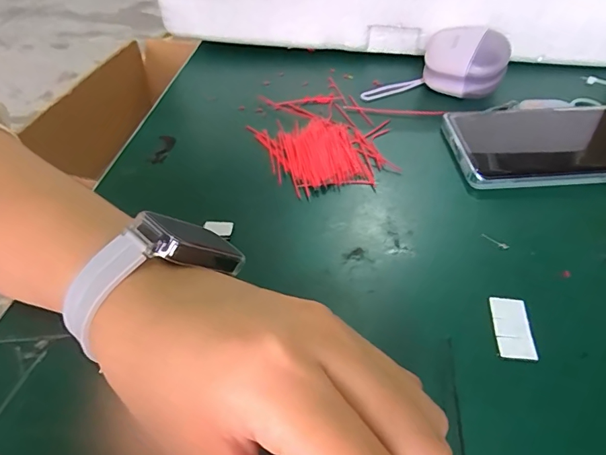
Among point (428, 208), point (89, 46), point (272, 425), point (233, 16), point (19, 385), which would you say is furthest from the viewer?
point (89, 46)

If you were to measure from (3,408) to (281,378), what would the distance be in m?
0.13

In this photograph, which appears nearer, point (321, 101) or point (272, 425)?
point (272, 425)

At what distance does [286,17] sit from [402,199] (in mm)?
199

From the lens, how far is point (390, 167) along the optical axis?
0.28 meters

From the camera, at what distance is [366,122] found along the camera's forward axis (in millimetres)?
312

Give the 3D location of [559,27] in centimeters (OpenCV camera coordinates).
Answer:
(20.0, -15.6, 33.9)

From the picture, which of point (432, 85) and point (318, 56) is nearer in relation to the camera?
point (432, 85)

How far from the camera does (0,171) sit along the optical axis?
21.3cm

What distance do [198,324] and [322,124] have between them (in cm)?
20.0

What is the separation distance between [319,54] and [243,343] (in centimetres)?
31.9

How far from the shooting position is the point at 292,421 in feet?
0.34

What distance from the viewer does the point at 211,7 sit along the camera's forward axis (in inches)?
14.22

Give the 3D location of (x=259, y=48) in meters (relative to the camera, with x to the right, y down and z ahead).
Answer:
(-0.037, -0.152, 0.381)

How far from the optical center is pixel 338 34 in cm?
36.6

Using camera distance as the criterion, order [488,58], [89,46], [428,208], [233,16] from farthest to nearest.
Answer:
1. [89,46]
2. [233,16]
3. [488,58]
4. [428,208]

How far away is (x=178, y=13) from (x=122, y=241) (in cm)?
27.3

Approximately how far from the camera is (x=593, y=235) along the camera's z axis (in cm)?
23.4

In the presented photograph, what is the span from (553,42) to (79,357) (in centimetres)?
39.2

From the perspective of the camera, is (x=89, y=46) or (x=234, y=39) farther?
(x=89, y=46)

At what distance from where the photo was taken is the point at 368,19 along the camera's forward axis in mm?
350

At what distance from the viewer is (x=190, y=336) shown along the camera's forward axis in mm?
122

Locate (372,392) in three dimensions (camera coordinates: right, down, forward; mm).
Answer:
(18, 42, 114)
